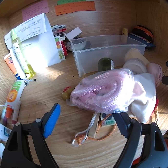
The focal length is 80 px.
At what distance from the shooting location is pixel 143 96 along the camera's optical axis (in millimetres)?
89

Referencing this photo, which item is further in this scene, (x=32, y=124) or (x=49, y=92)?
(x=49, y=92)

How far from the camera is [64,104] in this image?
0.174 meters

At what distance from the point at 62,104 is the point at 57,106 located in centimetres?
7.7

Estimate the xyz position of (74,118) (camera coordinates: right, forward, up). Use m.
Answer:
(-0.019, 0.148, -0.068)

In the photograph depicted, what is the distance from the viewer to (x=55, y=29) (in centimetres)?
23.1

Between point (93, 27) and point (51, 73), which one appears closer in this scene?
point (51, 73)

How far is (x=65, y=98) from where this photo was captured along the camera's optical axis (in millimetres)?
176

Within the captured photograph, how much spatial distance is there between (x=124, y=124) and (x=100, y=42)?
32.2 cm

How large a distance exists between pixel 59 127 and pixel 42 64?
0.268 metres

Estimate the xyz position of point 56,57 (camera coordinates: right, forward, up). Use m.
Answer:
(-0.111, 0.298, 0.107)

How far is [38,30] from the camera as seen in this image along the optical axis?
0.173m

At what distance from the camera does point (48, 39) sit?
0.770ft

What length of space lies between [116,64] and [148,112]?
162 millimetres

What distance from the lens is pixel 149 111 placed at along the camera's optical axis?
0.083m

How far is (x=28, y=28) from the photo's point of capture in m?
0.161

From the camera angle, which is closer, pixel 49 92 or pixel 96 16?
pixel 49 92

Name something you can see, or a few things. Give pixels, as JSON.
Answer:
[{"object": "pink rope bag", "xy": [102, 89]}]
